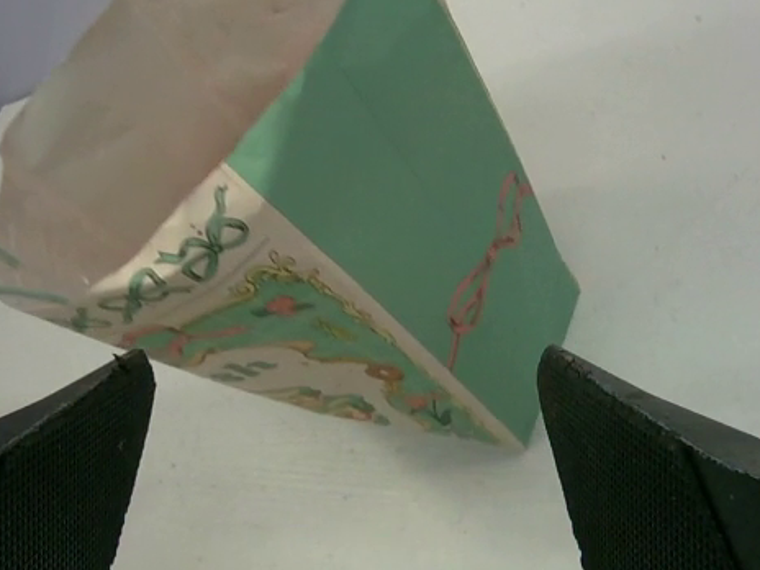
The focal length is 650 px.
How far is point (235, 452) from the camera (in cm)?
47.7
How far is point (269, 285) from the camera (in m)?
0.227
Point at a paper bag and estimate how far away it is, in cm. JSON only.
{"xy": [267, 187], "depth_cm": 20.3}
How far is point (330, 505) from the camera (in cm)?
42.3
